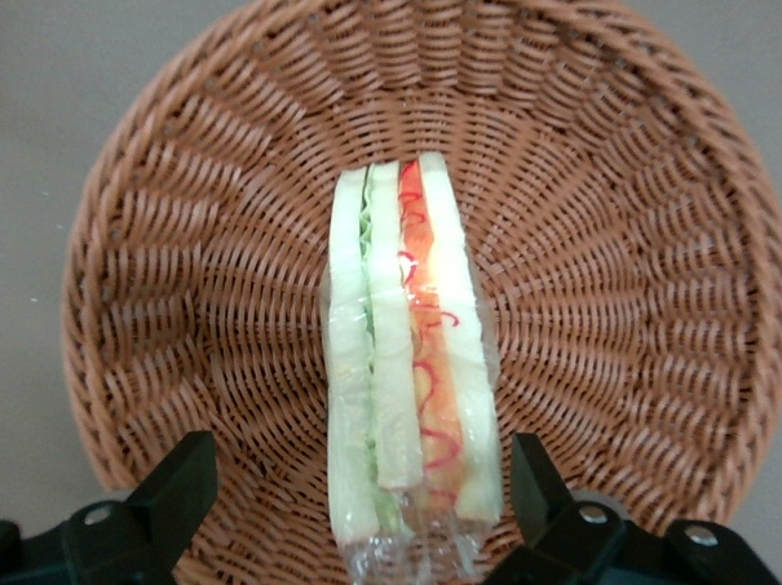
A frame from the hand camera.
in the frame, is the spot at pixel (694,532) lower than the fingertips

Yes

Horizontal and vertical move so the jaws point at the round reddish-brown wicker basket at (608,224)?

Right 11.1 cm / up 6.6 cm

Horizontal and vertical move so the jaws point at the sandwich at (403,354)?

Right 1.2 cm / up 2.9 cm

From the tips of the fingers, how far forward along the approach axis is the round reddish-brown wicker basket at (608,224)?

8.9 cm

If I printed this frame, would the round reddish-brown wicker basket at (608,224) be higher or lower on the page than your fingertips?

Higher

